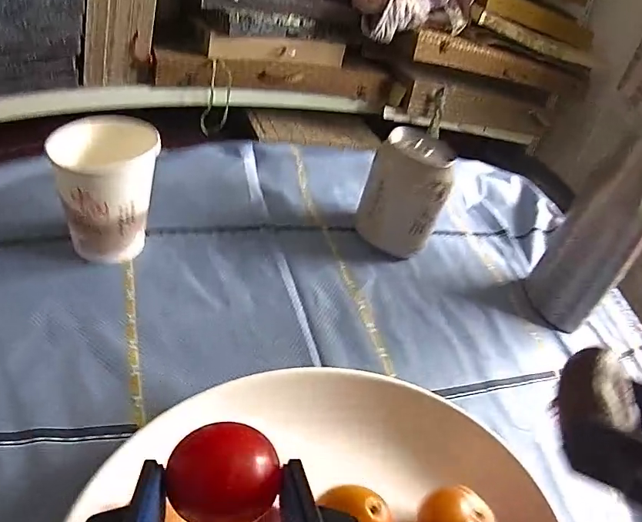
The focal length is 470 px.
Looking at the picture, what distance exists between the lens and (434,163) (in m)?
0.343

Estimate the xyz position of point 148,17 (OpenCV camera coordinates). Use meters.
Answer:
(-0.365, -0.600, 0.970)

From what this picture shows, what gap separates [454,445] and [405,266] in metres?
0.177

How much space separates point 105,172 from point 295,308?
15.0 centimetres

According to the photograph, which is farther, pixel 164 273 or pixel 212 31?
pixel 212 31

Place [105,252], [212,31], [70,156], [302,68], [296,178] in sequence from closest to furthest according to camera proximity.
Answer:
[70,156] → [105,252] → [296,178] → [212,31] → [302,68]

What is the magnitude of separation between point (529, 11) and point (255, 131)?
91.1cm

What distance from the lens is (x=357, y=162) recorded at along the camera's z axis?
46.6cm

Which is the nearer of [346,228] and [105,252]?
[105,252]

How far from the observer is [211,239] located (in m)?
0.349

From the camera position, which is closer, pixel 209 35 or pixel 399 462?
pixel 399 462

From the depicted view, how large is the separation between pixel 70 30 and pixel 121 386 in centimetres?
100.9

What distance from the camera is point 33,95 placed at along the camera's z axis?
3.108ft

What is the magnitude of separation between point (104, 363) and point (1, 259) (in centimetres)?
12.7

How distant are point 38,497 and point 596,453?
0.231 metres

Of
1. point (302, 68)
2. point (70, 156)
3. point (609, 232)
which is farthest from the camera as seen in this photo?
point (302, 68)

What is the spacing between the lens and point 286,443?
0.722ft

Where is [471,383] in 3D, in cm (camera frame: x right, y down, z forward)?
(10.6, 7.8, 30.8)

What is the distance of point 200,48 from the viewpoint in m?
1.077

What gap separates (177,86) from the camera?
3.518 feet

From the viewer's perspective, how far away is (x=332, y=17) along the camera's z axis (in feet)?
3.601

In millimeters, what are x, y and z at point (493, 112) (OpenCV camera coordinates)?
(540, -469, 1343)

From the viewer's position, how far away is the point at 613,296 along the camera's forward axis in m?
0.444
